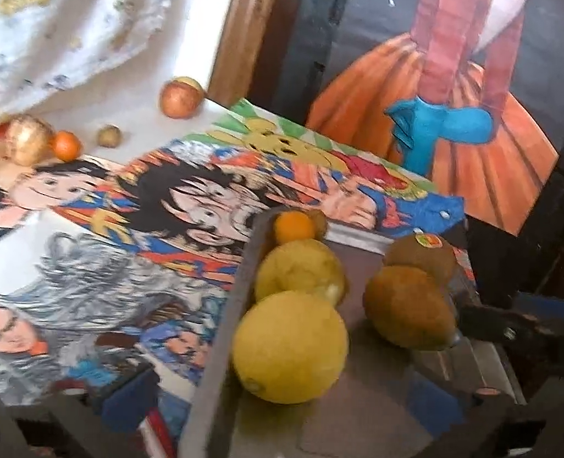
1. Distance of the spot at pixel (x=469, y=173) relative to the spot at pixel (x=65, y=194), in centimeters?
84.2
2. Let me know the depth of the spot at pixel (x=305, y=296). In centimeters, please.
19.7
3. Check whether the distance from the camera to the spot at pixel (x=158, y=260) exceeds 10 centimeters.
yes
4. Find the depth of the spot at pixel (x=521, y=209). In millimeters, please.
880
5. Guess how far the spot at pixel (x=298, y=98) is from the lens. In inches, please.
35.0
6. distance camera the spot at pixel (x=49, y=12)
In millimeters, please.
303
